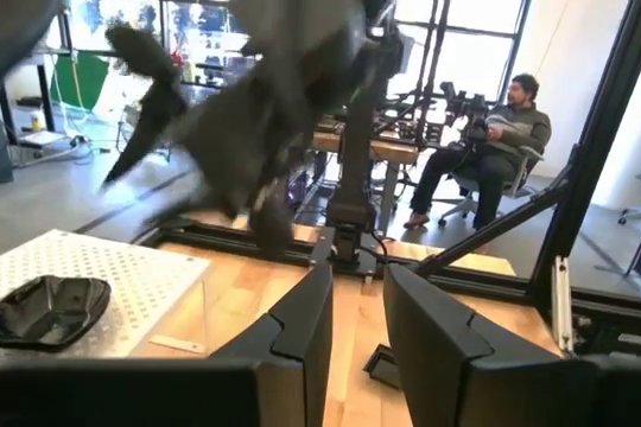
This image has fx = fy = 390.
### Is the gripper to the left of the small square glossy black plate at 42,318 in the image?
No

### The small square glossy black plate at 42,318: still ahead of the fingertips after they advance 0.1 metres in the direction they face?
Yes

